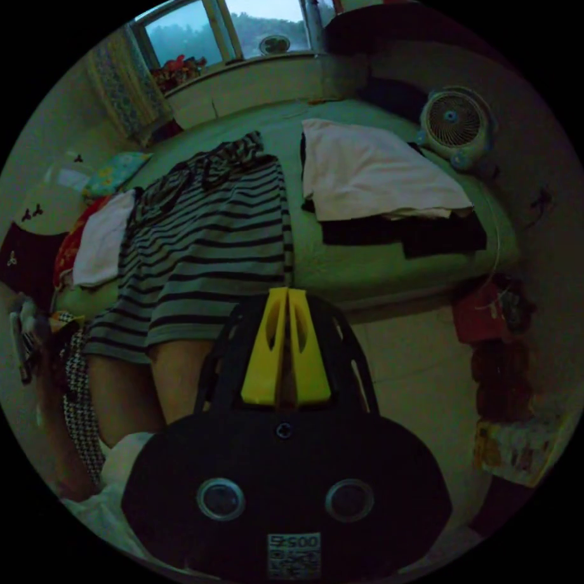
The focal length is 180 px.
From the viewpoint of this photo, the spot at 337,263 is 0.340 m away.
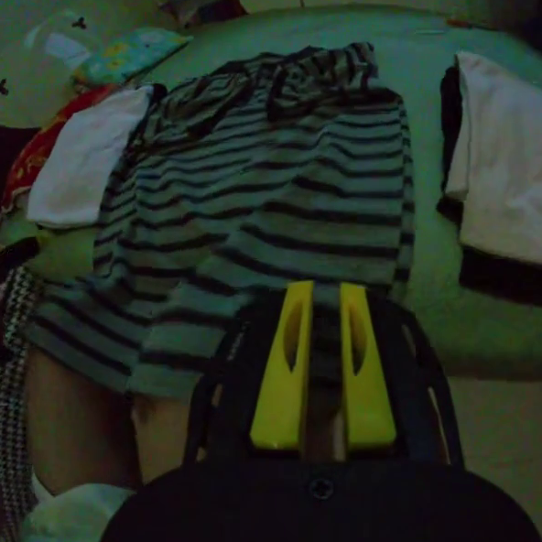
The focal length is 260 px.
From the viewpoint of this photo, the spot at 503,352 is 0.221 m away.
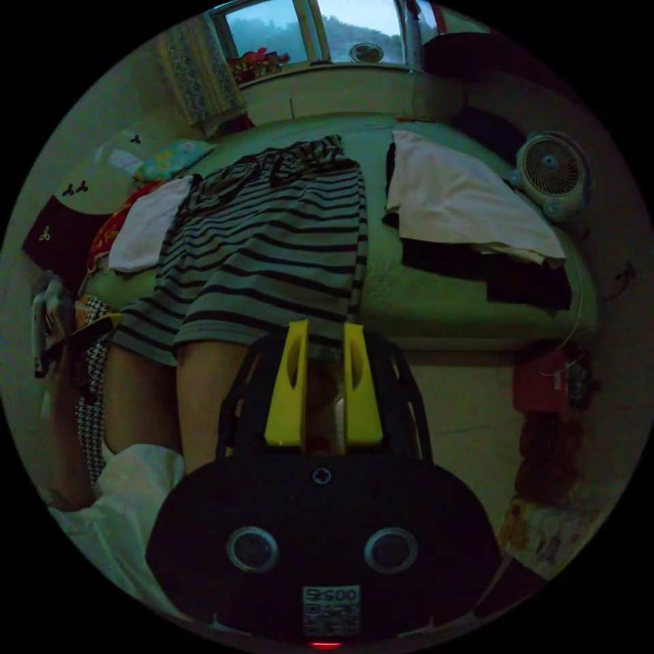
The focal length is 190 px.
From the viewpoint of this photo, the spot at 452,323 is 0.314 m away.
